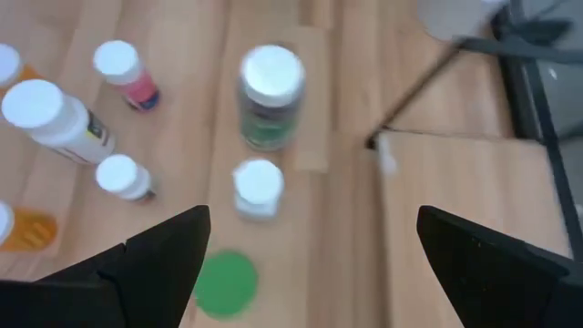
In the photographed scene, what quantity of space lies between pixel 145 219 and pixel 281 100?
191mm

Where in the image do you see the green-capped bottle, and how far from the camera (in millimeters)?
(224,282), 211 millimeters

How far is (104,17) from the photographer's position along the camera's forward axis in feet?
1.22

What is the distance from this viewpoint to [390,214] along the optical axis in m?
0.29

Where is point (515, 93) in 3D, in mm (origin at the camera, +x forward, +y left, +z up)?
(394, -306, 97)

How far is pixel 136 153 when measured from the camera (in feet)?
1.07

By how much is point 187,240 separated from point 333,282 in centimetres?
25.6

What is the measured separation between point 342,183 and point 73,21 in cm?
39.1

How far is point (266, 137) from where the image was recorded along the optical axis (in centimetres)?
30.0

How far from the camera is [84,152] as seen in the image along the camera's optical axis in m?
0.29

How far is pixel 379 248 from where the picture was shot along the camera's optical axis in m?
0.33

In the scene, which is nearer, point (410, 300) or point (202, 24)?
point (410, 300)

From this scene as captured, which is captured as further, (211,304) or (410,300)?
(410,300)

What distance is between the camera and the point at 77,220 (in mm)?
298

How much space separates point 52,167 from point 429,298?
1.328ft

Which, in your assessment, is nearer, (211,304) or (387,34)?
(211,304)

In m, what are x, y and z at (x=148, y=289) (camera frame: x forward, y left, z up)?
(0.068, 0.033, -0.029)

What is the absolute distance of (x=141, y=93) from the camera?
309 millimetres
